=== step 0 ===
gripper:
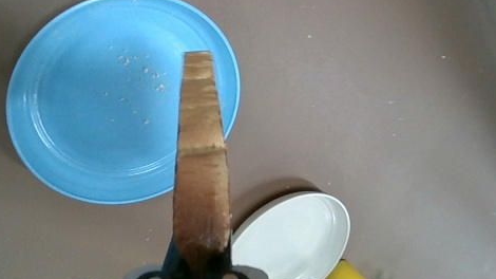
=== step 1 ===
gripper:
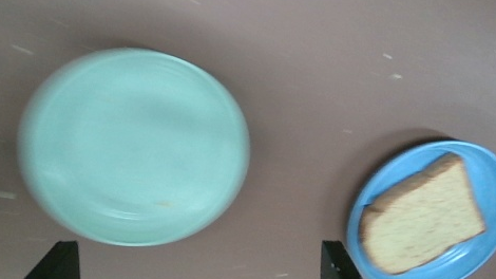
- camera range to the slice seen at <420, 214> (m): 0.454
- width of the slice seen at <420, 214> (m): 0.139
